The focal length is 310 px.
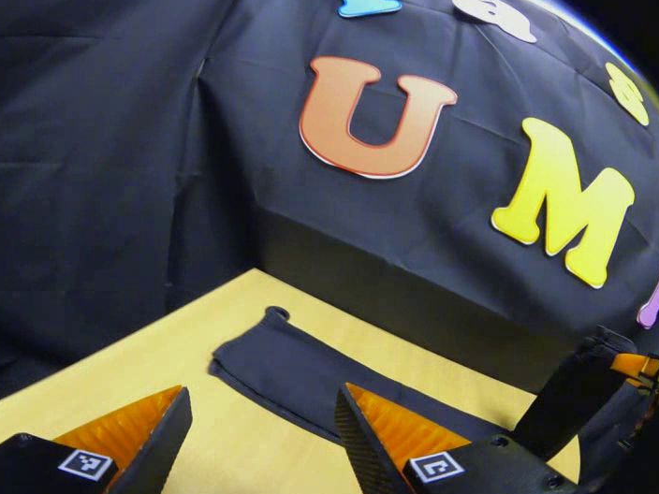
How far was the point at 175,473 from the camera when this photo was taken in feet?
0.674

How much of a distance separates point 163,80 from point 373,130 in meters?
0.482

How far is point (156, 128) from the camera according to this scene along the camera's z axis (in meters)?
0.552

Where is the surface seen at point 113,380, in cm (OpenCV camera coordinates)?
(-28.7, 20.5, 29.0)

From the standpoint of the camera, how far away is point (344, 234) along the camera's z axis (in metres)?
0.607

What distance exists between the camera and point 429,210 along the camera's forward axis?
553mm

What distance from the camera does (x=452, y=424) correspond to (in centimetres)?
41.6

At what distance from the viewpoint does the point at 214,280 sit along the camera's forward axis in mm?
775

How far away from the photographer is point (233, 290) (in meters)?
0.639

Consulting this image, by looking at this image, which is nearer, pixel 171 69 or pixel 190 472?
pixel 190 472

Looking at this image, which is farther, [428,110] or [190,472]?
[428,110]

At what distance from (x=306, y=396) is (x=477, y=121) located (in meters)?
0.634

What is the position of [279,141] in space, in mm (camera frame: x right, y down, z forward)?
(-97, -257, 599)

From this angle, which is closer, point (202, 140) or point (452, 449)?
point (452, 449)

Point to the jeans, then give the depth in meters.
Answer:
(293,371), 0.444 meters

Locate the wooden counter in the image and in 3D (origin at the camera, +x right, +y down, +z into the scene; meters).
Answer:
[237,493], at (-0.084, 0.309, 0.211)

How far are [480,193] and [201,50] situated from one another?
71.6 centimetres

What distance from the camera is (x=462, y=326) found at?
1.948 ft

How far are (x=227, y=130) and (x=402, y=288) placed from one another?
547 millimetres
